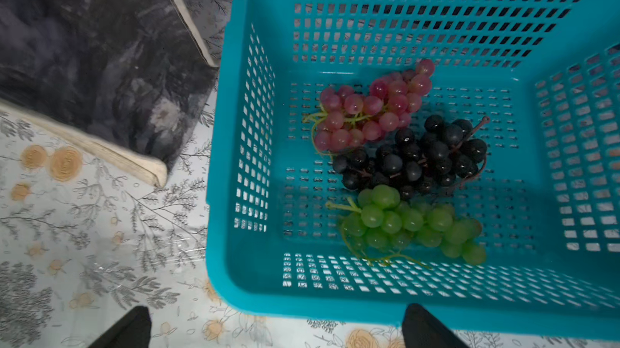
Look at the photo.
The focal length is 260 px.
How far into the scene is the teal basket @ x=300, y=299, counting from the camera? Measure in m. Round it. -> 0.16 m
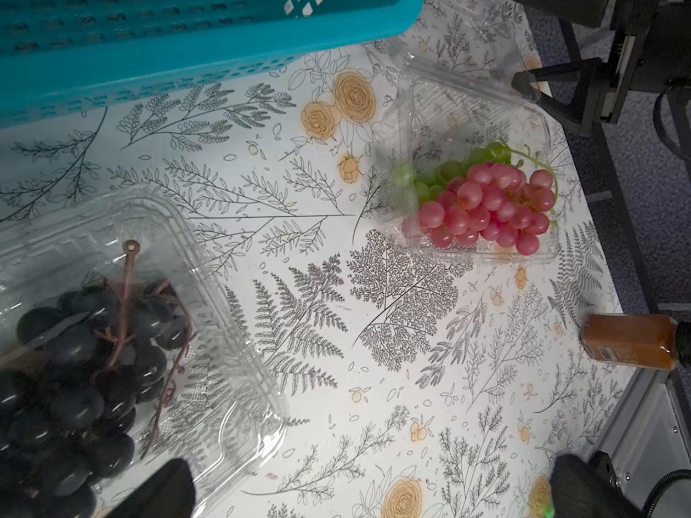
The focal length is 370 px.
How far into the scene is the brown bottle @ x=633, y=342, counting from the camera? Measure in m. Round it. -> 0.40 m
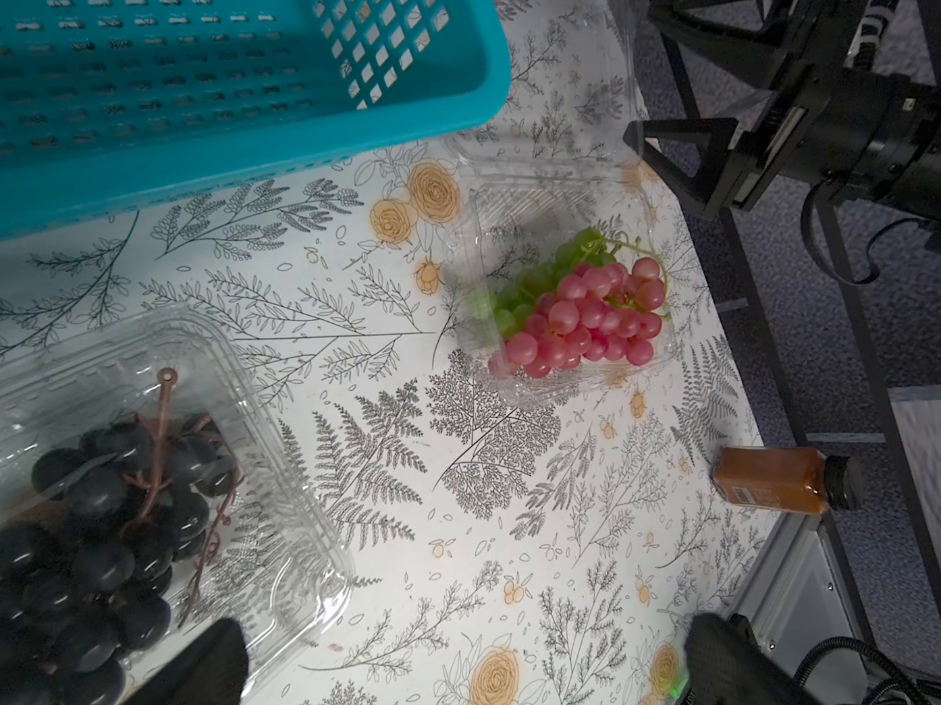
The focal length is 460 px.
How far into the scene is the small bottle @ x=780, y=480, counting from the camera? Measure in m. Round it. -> 0.40 m
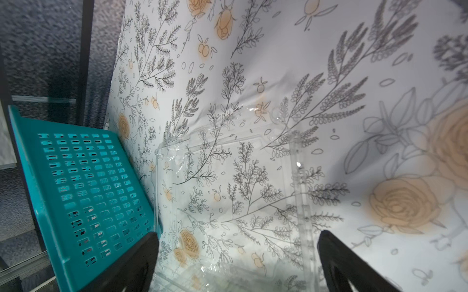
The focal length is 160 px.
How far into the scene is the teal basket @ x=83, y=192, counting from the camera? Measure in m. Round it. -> 0.20 m
